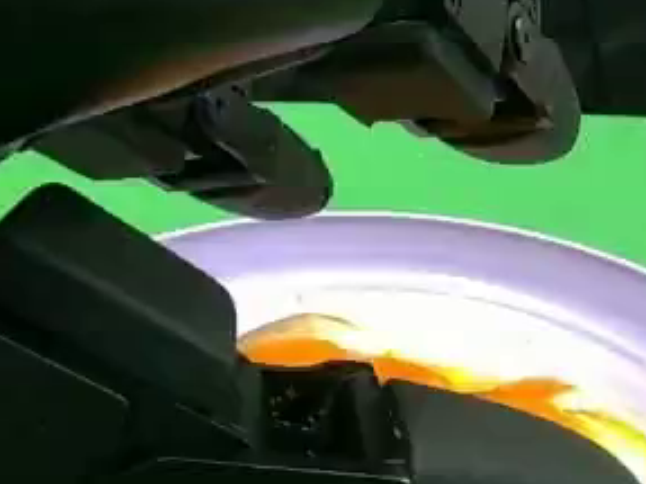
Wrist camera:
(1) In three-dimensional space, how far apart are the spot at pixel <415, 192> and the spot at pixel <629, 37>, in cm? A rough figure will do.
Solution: 62
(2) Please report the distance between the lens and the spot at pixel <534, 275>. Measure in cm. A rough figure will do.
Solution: 25
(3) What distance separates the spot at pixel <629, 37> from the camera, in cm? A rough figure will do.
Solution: 89
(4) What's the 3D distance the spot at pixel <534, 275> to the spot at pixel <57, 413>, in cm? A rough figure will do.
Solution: 19
